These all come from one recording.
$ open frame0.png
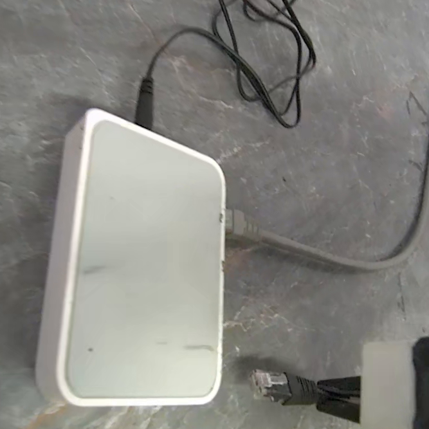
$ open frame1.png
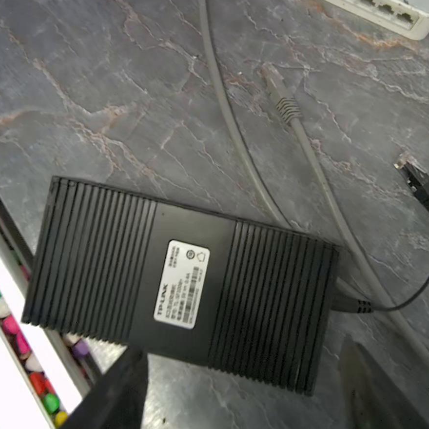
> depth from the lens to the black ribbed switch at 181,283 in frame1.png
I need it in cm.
Roughly 16.3 cm.
